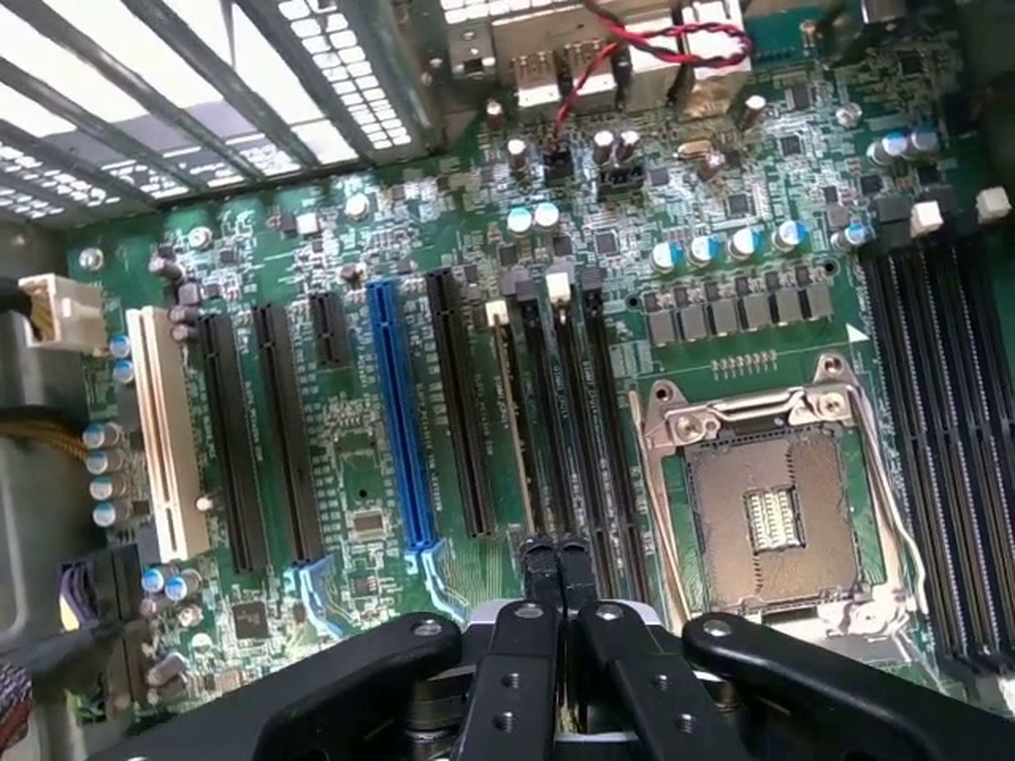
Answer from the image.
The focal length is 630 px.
> How wide does the hand have to open to take the square processor socket near [769, 495]?
(1) 0.048 m
(2) 0.016 m
(3) 0.028 m
(4) 0.009 m
(1) 0.048 m
> How far does the square processor socket near [769, 495] lie from the point of view of this shot?
(1) 0.100 m
(2) 0.070 m
(3) 0.143 m
(4) 0.205 m
(4) 0.205 m
